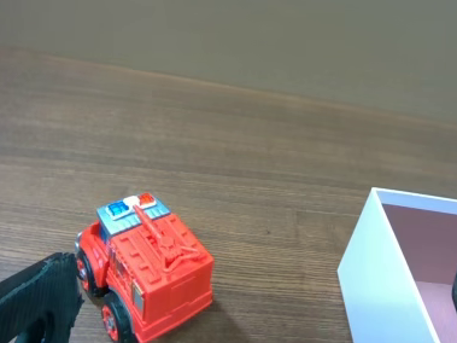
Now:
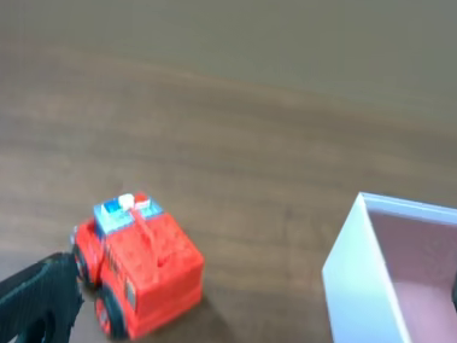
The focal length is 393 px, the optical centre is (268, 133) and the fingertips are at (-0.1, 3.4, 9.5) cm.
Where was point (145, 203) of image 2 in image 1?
[151, 204]
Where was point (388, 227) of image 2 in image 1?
[406, 221]
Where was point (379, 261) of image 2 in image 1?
[399, 257]
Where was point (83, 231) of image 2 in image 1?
[88, 235]
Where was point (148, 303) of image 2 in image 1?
[157, 307]
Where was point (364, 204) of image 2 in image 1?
[379, 199]
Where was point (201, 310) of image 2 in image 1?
[213, 314]
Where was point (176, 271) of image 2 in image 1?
[185, 272]
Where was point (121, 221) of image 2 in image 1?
[126, 223]
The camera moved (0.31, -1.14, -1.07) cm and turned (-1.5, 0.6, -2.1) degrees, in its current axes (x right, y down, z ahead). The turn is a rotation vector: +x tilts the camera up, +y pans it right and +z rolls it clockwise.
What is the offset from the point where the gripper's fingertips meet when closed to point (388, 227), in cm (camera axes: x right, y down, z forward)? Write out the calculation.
Same point in image 1: (406, 221)
Lens distortion: small
Corrected for the turn = (406, 221) rotated by (1.5, -0.6, 2.1) degrees = (398, 215)
Shift in y = 215 - 227 = -12 px
Pixels from centre = 215 - 133 = 82 px
Depth = (focal length × move down - pixels from centre × move ahead) / shift = (393 × (-1.14) - 82 × (-1.07)) / (-12) = (-448.02 - (-87.74)) / (-12) = -360.28 / (-12) = 30.0 cm
Right of the camera = (x - centre x) × depth / focal length = (388 - 268) × 30.0 / 393 = 9.2 cm
Down from the camera = (y - centre y) × depth / focal length = (227 - 133) × 30.0 / 393 = 7.2 cm
Offset = (right, down, depth) - fingertips = (9.2, 7.2, 30.0) - (-0.1, 3.4, 9.5) = (9.3, 3.8, 20.5) cm
If I closed now, would that point be between the fingertips? no
